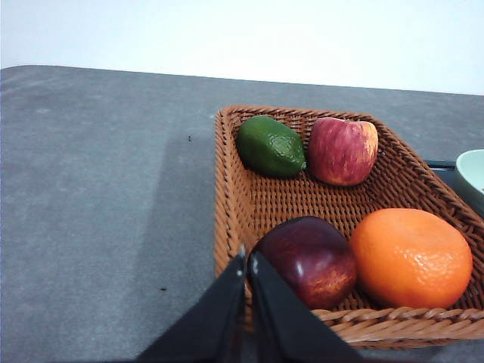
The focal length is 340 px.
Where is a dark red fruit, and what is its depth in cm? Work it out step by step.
Position in the image: (308, 260)
Edge pixels: (279, 224), (347, 294)
Size in the image = √((347 − 279)² + (294 − 224)²) = 98 px
Real size ≈ 5.8 cm
Distance from the camera = focal length × real size ÷ size in the image = 340 × 5.8 ÷ 98 = 20.1 cm
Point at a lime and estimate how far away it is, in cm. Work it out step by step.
Position in the image: (271, 146)
Edge pixels: (238, 131), (305, 167)
Size in the image = √((305 − 238)² + (167 − 131)²) = 76 px
Real size ≈ 8.2 cm
Distance from the camera = focal length × real size ÷ size in the image = 340 × 8.2 ÷ 76 = 36.7 cm
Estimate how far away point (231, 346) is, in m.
0.083
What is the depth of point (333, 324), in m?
0.169
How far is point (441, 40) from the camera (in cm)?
70.4
